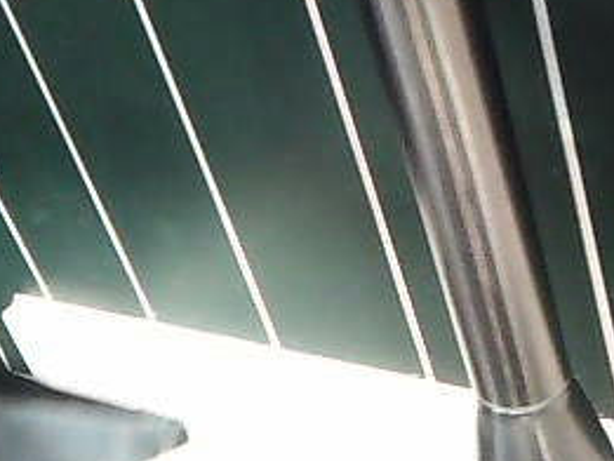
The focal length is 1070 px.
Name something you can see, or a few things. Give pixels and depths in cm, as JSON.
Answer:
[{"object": "faucet pipe", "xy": [438, 114], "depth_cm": 21.7}, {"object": "dark green tiled wall", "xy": [123, 17], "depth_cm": 39.2}]

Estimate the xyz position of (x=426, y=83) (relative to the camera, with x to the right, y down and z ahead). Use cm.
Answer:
(2.4, -2.9, 21.3)

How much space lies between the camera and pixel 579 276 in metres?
0.330

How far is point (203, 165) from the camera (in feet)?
1.361

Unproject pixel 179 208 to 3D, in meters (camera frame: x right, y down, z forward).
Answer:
(-0.052, -0.009, 0.438)

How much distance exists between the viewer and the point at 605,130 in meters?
0.298

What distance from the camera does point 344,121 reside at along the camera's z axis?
1.166 ft

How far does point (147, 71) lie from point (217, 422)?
0.170 m

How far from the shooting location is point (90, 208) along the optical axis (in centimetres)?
47.9

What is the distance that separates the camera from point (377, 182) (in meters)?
0.361

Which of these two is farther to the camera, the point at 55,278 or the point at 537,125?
the point at 55,278

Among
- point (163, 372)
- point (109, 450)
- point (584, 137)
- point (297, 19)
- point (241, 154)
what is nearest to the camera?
point (109, 450)

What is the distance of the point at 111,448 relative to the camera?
270 mm

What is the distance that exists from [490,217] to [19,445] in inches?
5.29

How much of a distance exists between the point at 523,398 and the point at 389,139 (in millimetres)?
118

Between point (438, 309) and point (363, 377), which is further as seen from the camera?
point (363, 377)

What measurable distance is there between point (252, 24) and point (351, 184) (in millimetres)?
64

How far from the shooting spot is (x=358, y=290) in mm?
398
